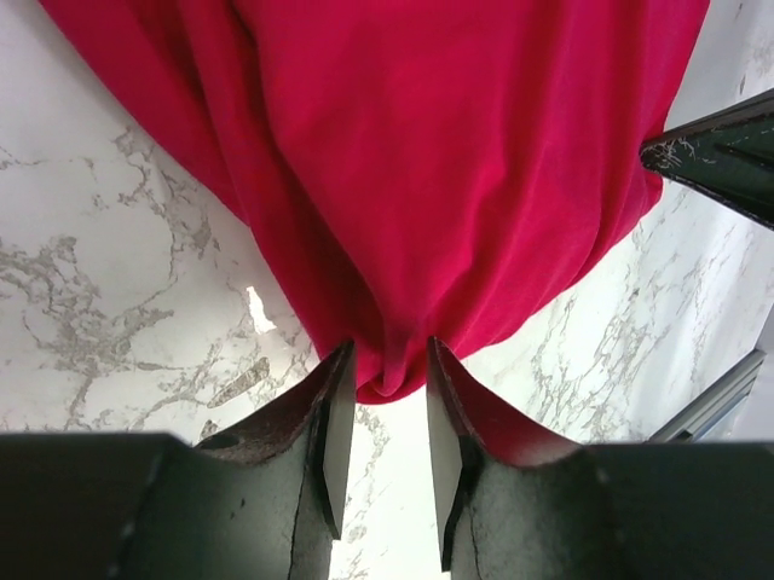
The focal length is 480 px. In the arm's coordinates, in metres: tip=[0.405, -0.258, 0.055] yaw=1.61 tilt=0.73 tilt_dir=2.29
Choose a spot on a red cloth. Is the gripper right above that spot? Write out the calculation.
Red cloth: pixel (426, 162)
Going straight down, the gripper lands at: (361, 329)
Offset right in the image ≈ 0.024 m
Offset up in the image ≈ 0.054 m
Image right, in the arm's axes = (cos(yaw), sin(yaw)) = (cos(1.61), sin(1.61)) = (-0.039, 0.999)
Image up, in the arm's axes = (-sin(yaw), cos(yaw)) = (-0.999, -0.039)
Move = offset right × image right + offset up × image up = 0.024 × (-0.039, 0.999) + 0.054 × (-0.999, -0.039) = (-0.055, 0.022) m
Target = tip + move = (0.405, -0.258) + (-0.055, 0.022) = (0.350, -0.236) m
Length of the move = √((-0.055)² + 0.022²) = 0.059 m
Lined up (within 0.02 m)? 0.059 ≥ 0.02, so no
